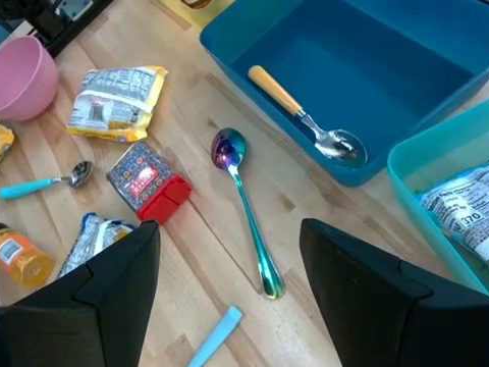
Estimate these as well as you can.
(1) Would the green bin seen at (483, 213) be on the right or left hand side of a person looking over the camera's shoulder?
Solution: right
(2) Which side edge of the frame is the green bin seen at (483, 213) closest to: left or right?
Solution: right
